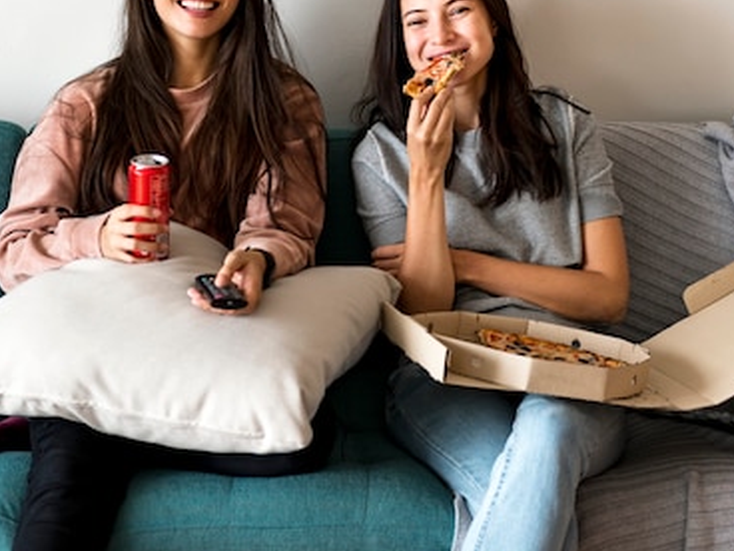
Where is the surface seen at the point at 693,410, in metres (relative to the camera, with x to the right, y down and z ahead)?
(0.49, 0.20, 2.09)

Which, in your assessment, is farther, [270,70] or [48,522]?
[270,70]

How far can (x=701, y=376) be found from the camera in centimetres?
206

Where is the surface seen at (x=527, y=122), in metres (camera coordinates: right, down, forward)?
(0.27, -0.26, 2.35)

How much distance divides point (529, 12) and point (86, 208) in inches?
39.2

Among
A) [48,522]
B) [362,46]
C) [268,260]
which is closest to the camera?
[48,522]

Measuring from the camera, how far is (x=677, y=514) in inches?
76.8

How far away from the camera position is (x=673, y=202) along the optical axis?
252 cm

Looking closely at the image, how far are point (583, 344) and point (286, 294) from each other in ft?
1.49

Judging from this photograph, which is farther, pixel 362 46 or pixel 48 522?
pixel 362 46

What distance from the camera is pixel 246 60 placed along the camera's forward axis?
7.61 ft

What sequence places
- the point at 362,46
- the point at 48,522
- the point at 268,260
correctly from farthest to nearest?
the point at 362,46, the point at 268,260, the point at 48,522

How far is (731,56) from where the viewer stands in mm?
2788

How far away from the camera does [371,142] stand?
7.74ft

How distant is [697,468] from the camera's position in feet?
6.59

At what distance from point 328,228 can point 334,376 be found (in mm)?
557

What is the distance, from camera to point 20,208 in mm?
2236

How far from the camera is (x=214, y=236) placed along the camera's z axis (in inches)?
91.6

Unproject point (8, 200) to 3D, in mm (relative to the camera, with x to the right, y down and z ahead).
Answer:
(-637, -133, 2391)

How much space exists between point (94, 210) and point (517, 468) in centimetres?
85

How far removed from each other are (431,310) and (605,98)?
79 centimetres

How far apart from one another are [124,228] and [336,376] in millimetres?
388
